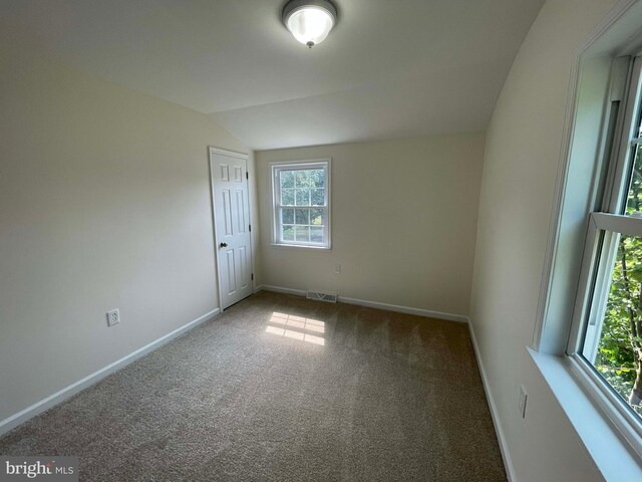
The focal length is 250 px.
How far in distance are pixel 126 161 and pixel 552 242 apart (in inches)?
117

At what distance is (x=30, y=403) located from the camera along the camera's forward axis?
1.72 metres

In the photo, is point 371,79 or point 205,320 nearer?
point 371,79

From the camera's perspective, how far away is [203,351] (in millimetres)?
2469

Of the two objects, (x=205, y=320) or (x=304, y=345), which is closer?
(x=304, y=345)

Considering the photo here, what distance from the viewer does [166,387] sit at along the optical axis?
2.01m

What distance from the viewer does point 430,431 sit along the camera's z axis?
1611mm

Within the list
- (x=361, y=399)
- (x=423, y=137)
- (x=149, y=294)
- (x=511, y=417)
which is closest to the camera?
(x=511, y=417)

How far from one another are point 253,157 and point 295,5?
2538mm

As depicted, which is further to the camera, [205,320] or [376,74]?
[205,320]

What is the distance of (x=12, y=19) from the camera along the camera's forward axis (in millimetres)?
1457

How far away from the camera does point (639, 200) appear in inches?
32.4

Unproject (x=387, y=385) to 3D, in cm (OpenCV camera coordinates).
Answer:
(53, 115, 202)

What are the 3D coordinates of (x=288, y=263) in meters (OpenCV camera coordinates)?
(-0.50, 0.35, 3.88)

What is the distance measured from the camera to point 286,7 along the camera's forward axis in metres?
1.37

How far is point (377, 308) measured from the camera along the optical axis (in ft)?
11.2

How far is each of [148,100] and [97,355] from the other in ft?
7.40

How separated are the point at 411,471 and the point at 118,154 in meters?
3.05

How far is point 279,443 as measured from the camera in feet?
5.04

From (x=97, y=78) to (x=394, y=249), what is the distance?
325 cm

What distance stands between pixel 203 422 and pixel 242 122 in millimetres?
2915

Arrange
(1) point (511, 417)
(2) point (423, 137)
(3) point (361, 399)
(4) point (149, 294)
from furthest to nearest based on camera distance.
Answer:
(2) point (423, 137), (4) point (149, 294), (3) point (361, 399), (1) point (511, 417)

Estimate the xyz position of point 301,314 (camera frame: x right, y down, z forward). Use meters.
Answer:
(-0.25, 0.95, 3.26)
